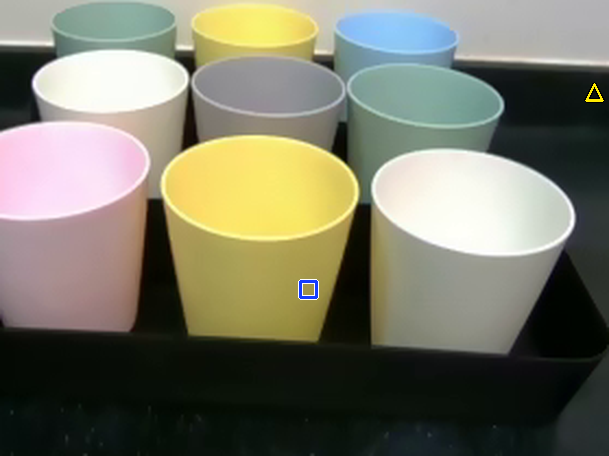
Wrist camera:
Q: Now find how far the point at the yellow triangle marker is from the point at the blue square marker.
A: 13.6 inches
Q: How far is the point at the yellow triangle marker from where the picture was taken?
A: 20.3 inches
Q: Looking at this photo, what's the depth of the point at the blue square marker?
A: 10.3 inches
